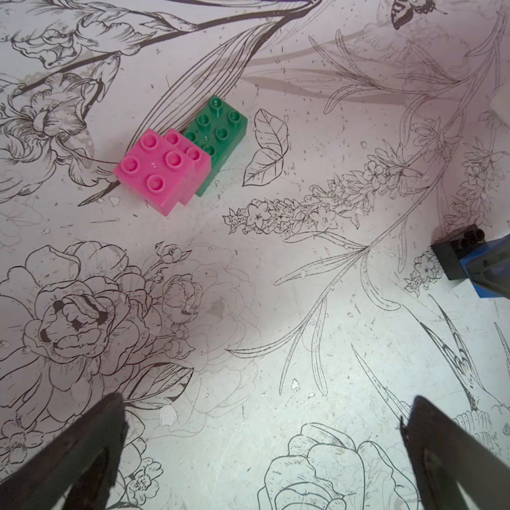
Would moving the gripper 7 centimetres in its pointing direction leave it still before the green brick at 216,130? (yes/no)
yes
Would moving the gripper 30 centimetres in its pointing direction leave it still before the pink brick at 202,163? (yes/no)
no
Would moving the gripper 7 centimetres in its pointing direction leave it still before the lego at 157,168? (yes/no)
yes
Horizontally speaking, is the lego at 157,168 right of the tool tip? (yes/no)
no
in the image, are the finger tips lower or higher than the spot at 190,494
higher
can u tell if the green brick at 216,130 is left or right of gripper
left
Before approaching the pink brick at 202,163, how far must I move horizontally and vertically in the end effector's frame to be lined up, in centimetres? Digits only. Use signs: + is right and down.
(-4.1, -5.1)
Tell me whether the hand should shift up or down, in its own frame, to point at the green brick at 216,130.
up
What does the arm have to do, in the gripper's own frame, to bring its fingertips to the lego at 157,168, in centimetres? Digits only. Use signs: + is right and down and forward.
(-6.0, -5.4, 9.7)
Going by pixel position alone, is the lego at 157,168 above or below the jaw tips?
above
